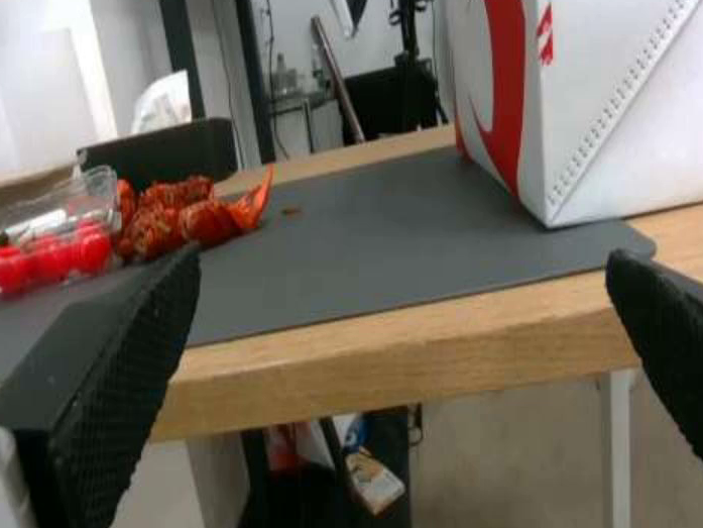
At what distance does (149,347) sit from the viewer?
9.7 centimetres

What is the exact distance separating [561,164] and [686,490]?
3.887 feet

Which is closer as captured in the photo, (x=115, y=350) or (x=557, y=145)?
(x=115, y=350)

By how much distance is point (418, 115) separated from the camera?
7.132 feet

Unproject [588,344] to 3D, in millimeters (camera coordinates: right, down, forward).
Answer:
(88, 22, 180)

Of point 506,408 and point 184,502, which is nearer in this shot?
point 184,502

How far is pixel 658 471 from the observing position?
1.186 meters

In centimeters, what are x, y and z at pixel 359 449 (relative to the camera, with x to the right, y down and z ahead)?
(2.2, 37.8, 134.6)

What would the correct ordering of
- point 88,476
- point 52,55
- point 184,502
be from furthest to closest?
point 184,502 → point 52,55 → point 88,476

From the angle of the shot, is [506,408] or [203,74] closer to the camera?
[203,74]

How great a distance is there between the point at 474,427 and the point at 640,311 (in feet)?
4.918

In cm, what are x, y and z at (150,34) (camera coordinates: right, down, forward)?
(-42.5, -36.4, 102.2)

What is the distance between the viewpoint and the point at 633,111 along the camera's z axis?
0.240m

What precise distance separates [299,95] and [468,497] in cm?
126.3

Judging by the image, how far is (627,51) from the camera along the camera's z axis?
0.773 ft

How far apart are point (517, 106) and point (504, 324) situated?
128 millimetres

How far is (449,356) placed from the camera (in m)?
0.190

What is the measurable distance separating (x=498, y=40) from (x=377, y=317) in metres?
0.160

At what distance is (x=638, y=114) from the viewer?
0.789 feet

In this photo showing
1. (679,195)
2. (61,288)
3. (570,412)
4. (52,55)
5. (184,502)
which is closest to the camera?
(679,195)

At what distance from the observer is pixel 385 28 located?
2710 millimetres

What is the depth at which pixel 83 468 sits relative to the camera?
0.076 meters

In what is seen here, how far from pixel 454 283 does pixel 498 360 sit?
4.5 cm
